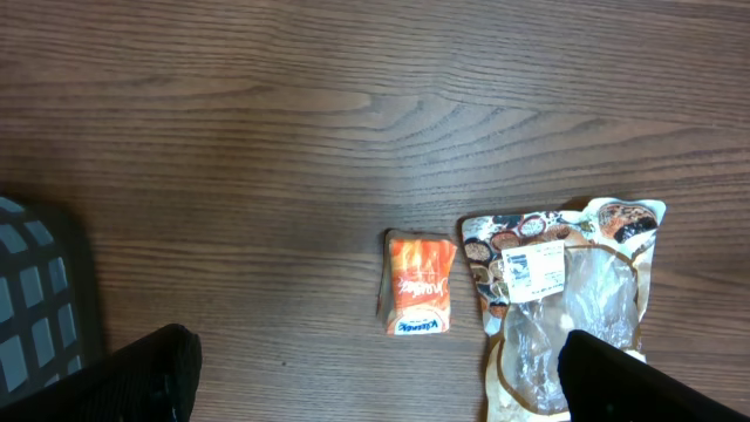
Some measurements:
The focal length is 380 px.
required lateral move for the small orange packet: Right
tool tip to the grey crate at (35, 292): 24.3cm
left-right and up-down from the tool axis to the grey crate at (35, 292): 20.4cm to the left; 7.1cm down
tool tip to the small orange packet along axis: 15.1cm
